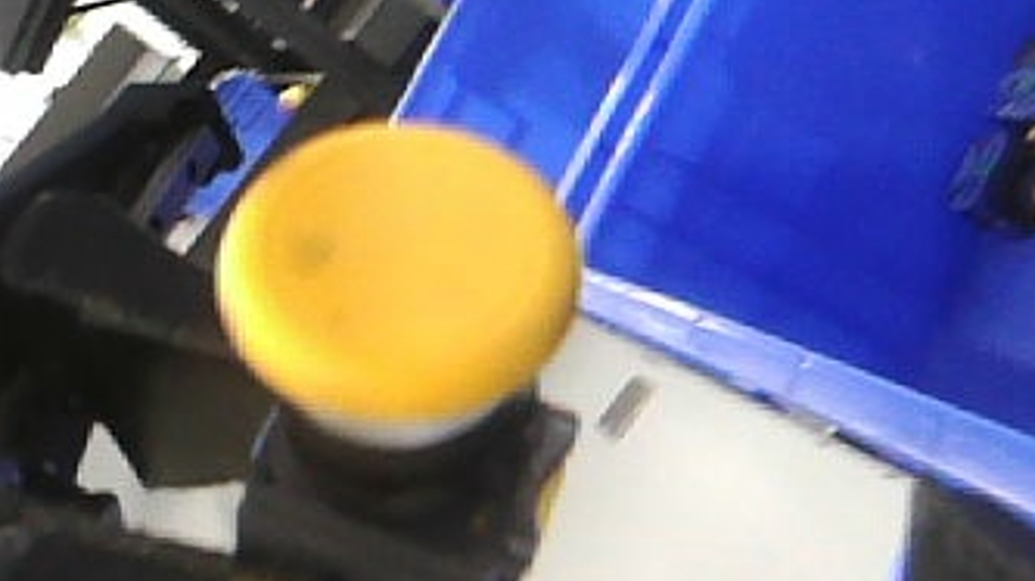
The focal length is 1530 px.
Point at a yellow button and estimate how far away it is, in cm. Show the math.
Pixel: (399, 268)
Edges: (219, 273), (579, 273)
Size in the image = 579 − 219 = 360 px
True size ≈ 3.7 cm
Depth = focal length × true size ÷ size in the image = 1530 × 3.7 ÷ 360 = 15.7 cm
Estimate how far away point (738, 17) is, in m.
0.616
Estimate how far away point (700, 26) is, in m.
0.612
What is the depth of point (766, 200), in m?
0.624
